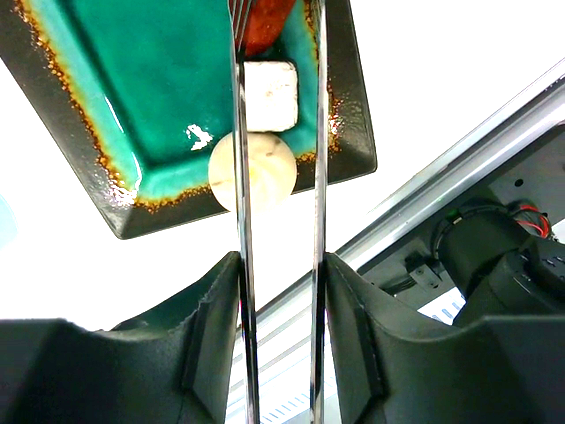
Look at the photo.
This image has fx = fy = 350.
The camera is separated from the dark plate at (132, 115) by 238 millimetres.
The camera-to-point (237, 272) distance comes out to 128 millimetres.
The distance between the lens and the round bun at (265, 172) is 214 millimetres.
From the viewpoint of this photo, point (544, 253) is 189 millimetres away.
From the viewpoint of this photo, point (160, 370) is 53 millimetres away.
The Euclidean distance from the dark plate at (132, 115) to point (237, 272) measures 167 millimetres.
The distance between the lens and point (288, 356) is 366 millimetres.
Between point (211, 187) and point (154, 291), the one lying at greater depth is point (154, 291).
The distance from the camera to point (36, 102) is 220 millimetres.
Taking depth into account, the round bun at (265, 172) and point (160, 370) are 169 millimetres apart.
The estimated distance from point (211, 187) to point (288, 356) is 221 millimetres.
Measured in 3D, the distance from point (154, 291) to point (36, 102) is 184 millimetres.
